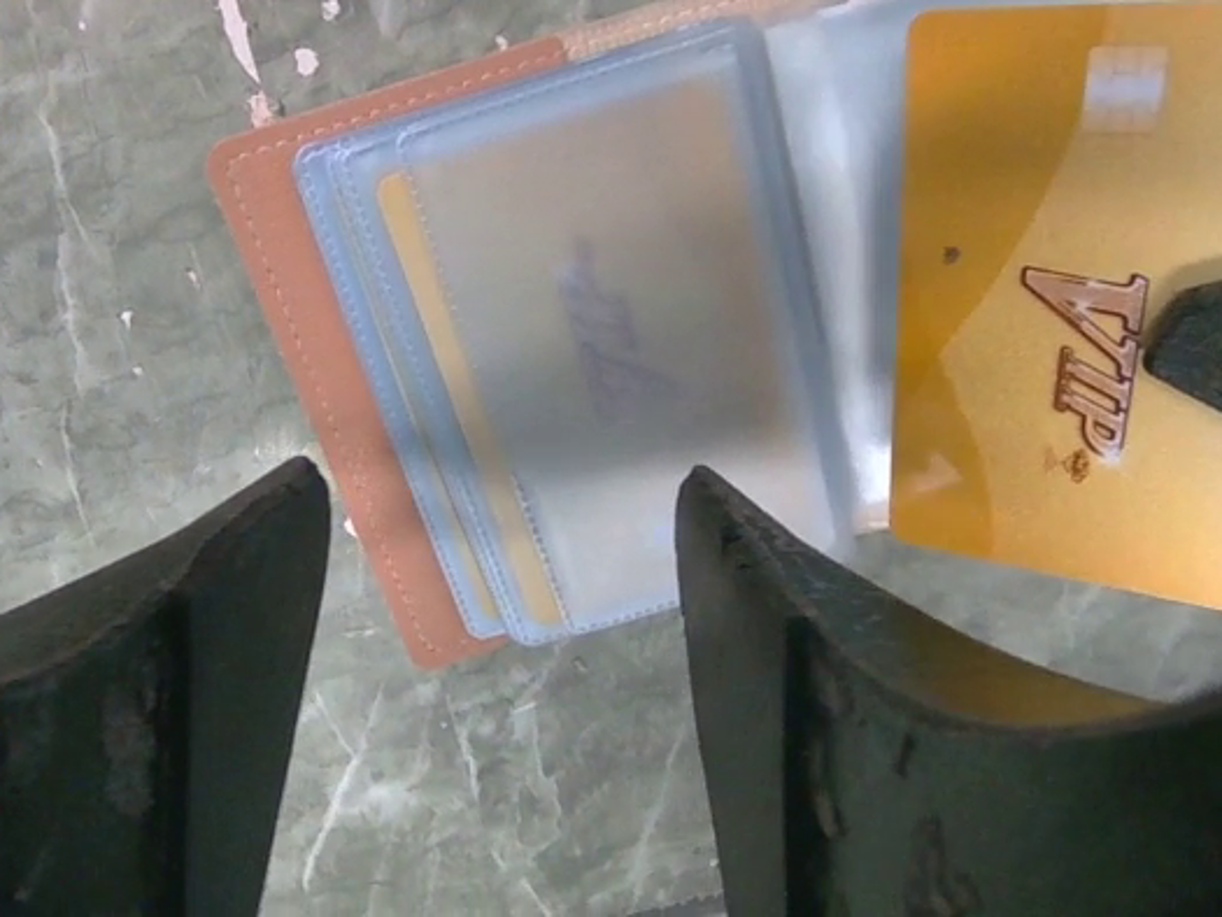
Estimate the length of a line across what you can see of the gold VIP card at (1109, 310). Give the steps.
Physical span ≈ 8.2 cm
Edges: (1057, 574), (1171, 3)
Span in pixels = √((1171 − 1057)² + (574 − 3)²) = 582 px
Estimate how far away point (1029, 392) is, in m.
0.145
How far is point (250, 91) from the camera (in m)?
0.157
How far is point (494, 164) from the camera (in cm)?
15.3
